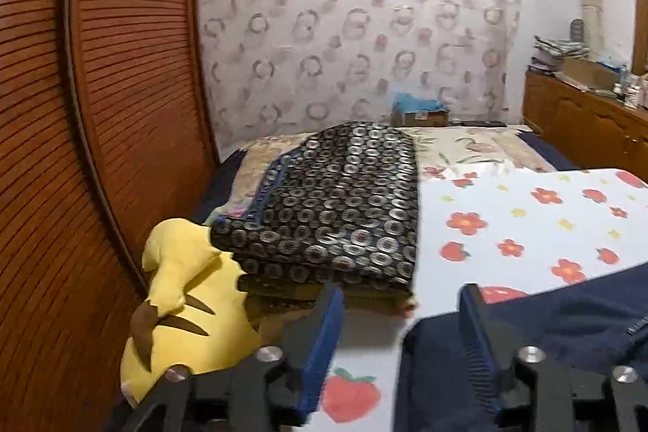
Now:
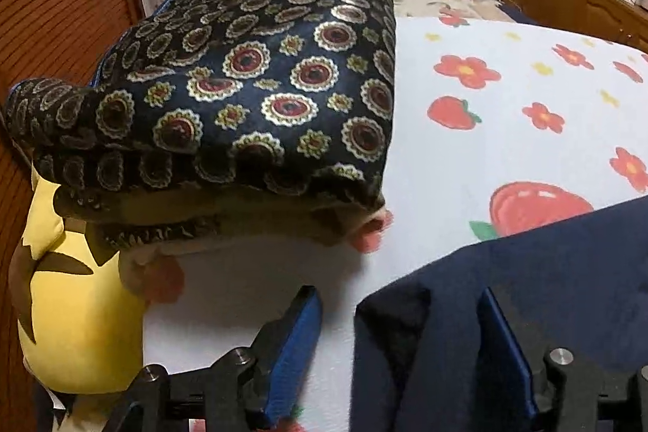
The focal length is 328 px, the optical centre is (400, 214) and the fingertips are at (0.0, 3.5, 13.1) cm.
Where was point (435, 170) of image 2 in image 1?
[441, 283]
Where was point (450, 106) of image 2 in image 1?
[452, 247]
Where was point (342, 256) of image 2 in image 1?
[395, 320]
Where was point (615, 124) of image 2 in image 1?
[565, 243]
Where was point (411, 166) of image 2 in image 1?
[428, 282]
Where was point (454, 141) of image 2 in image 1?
[453, 268]
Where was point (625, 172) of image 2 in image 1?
[561, 274]
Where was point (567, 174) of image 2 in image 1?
[516, 280]
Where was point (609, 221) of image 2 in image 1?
[530, 302]
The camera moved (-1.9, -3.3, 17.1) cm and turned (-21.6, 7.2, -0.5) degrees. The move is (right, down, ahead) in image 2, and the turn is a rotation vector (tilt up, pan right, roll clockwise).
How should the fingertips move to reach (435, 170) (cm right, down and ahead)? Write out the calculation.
Same point in image 1: (441, 283)
Lens distortion: small
With the camera's turn undone = (441, 283) rotated by (21.6, -7.2, 0.5) degrees = (399, 158)
Shift in x = 399 - 435 = -36 px
Pixels from centre = 399 - 400 = -1 px
Depth = (focal length · move right - pixels from centre · move ahead) / shift = (328 · (-1.9) - (-1) · 17.1) / (-36) = (-623.2 - (-17.1)) / (-36) = -606.1 / (-36) = 16.8 cm
Right of the camera = (x - centre x) · depth / focal length = (435 - 400) · 16.8 / 328 = 1.8 cm
Down from the camera = (y - centre y) · depth / focal length = (170 - 214) · 16.8 / 328 = -2.3 cm
Offset = (right, down, depth) - fingertips = (1.8, -2.3, 16.8) - (0.0, 3.5, 13.1) = (1.8, -5.8, 3.7) cm
Between the fingers? no
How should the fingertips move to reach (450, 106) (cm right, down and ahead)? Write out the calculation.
Same point in image 1: (452, 247)
Lens distortion: small
With the camera's turn undone = (452, 247) rotated by (21.6, -7.2, 0.5) degrees = (411, 121)
Shift in x = 411 - 450 = -39 px
Pixels from centre = 411 - 400 = 11 px
Depth = (focal length · move right - pixels from centre · move ahead) / shift = (328 · (-1.9) - 11 · 17.1) / (-39) = (-623.2 - 188.1) / (-39) = -811.3 / (-39) = 20.8 cm
Right of the camera ≈ 3.3 cm
Down from the camera ≈ -7.2 cm
Offset = (right, down, depth) - fingertips = (3.3, -7.2, 20.8) - (0.0, 3.5, 13.1) = (3.3, -10.7, 7.7) cm
Between the fingers? no
